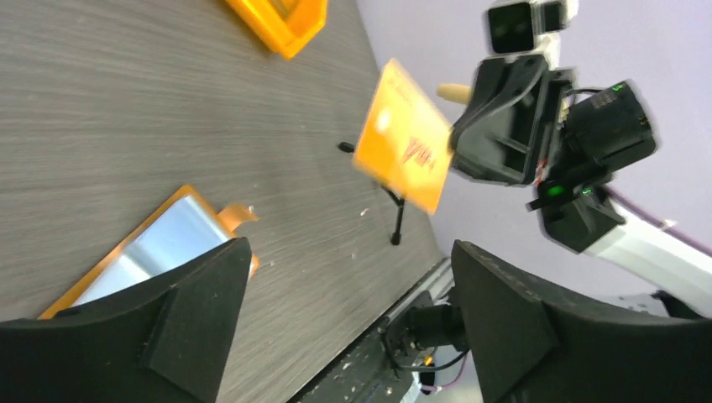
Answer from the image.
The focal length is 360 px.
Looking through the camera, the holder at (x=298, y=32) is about 48.0 centimeters away.
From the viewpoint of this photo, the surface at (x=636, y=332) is 5.2 centimeters away.
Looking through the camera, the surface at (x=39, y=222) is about 22.6 centimeters away.
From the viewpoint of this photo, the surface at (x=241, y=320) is 32.9 centimeters away.
